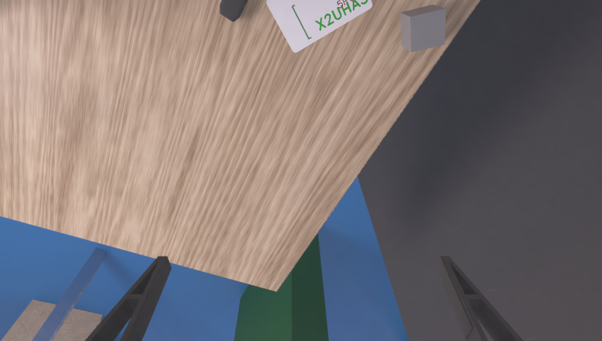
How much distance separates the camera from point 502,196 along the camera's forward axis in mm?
516

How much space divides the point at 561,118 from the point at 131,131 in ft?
1.964

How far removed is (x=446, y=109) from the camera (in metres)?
0.737

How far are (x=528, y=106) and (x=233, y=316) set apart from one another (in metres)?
1.934

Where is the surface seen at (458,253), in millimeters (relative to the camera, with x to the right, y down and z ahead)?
(280, 147, 557)

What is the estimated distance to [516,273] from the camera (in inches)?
17.72

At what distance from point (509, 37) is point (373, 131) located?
0.484 m

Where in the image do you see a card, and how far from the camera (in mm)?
(313, 18), 298 mm

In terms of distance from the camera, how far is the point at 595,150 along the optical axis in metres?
0.413

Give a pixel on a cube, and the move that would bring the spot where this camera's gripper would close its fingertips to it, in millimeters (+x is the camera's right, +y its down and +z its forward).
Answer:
[423, 28], offset (108, -161, 157)

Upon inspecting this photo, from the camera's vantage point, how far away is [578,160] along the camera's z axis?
1.405 ft

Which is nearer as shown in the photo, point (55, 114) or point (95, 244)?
point (55, 114)

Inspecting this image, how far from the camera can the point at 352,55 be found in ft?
1.043

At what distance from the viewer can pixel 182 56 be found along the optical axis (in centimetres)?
31.4

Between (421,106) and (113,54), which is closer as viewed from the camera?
(113,54)

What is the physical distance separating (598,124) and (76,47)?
25.00 inches

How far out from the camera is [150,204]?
0.417 metres

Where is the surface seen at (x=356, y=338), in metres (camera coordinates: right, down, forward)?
(0.376, 1.149, 2.138)

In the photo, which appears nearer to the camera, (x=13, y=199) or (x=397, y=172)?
(x=13, y=199)
